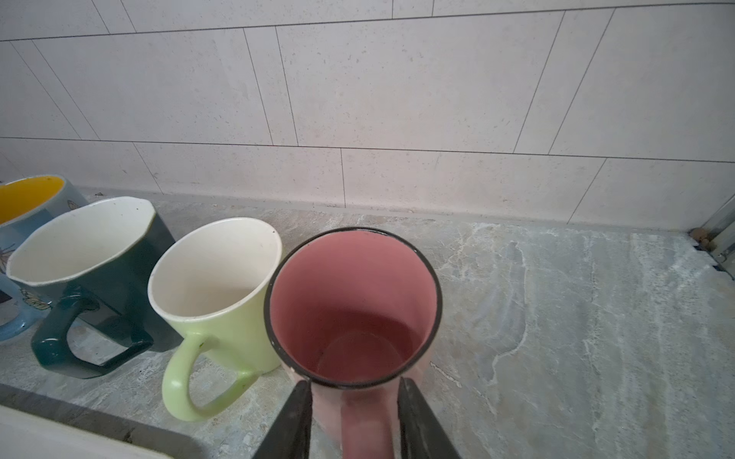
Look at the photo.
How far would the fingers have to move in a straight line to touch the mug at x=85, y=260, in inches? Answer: 9.2
